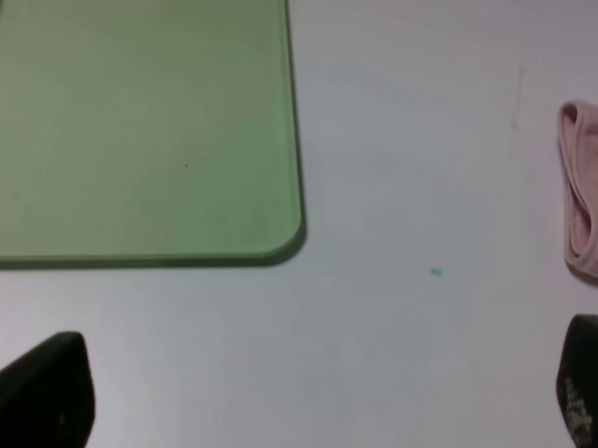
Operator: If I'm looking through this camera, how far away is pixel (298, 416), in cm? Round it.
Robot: Roughly 35 centimeters from the viewpoint.
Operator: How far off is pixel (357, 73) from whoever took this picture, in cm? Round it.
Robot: It's roughly 52 centimeters from the lens.
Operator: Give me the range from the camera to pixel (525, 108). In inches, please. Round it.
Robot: It's roughly 20 inches from the lens.
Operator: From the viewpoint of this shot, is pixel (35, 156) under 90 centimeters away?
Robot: yes
